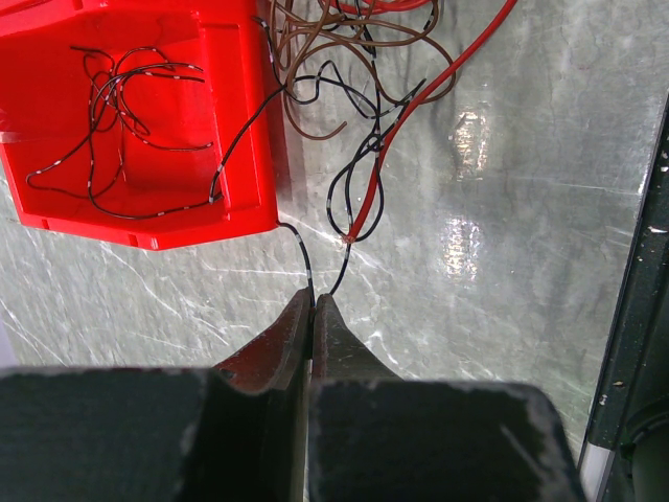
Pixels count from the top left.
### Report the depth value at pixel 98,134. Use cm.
Roughly 30.1 centimeters.

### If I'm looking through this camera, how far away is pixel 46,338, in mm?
Pixel 46,338 sits about 519 millimeters away.

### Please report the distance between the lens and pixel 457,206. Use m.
About 0.206 meters from the camera.

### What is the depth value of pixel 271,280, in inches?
Estimated at 11.3 inches.

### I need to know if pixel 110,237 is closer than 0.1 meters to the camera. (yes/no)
no

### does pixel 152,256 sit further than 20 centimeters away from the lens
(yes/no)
yes

